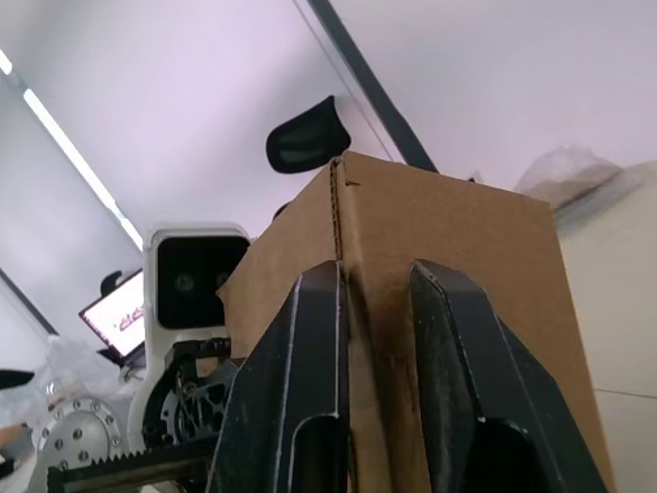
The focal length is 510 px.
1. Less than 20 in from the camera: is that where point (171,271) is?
Yes.
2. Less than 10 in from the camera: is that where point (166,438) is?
Yes.
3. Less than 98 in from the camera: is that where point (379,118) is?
Yes.
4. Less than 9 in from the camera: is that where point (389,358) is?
Yes.
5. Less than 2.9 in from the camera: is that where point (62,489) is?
No.
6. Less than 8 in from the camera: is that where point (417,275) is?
Yes.
